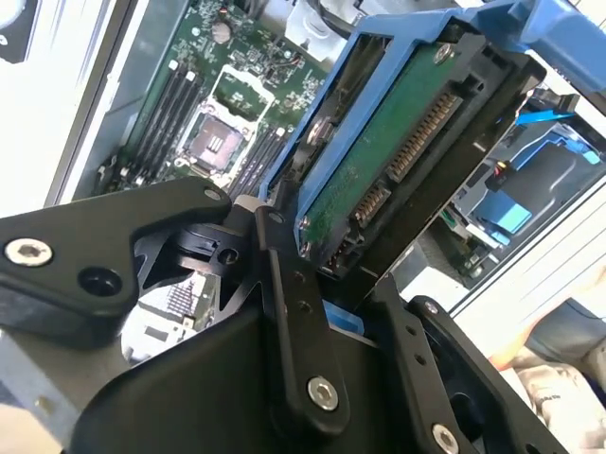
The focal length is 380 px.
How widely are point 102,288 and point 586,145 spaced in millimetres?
413

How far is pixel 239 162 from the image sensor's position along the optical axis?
48.3cm

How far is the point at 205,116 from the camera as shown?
1.489 ft

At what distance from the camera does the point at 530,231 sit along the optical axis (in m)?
0.38

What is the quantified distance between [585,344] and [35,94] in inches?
55.94

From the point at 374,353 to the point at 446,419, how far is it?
23 millimetres

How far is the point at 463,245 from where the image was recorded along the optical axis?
0.44m

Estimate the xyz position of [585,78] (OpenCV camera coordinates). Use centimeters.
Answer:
(5.7, -2.9, 7.4)

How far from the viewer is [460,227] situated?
1.448 ft

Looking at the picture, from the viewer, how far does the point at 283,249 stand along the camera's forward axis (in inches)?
3.93

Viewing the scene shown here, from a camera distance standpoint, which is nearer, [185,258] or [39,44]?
[185,258]

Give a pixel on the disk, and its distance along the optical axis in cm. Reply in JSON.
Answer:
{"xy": [398, 142], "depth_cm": 10.0}

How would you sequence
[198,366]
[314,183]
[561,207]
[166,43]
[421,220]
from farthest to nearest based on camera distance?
[166,43]
[561,207]
[314,183]
[421,220]
[198,366]

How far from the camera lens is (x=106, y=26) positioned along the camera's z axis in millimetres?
280

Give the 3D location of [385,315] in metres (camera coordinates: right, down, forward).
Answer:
(0.023, 0.025, 0.102)

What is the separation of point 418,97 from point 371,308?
0.06 m

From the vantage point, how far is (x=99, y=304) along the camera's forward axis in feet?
0.21

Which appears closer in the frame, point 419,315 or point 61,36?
point 419,315
